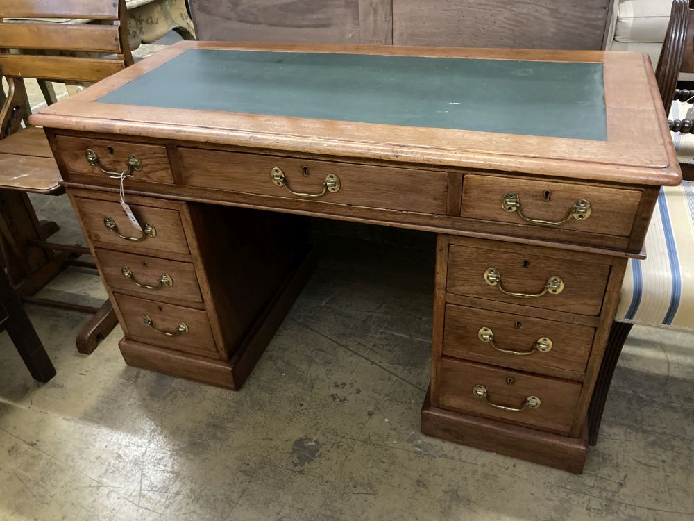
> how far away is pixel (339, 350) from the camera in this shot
~210.2 cm
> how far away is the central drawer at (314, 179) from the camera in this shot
~153.1 cm
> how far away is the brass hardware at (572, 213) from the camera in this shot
~140.1 cm
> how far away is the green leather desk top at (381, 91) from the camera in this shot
~165.2 cm
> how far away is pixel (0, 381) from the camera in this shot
~207.8 cm
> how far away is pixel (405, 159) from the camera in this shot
~142.9 cm
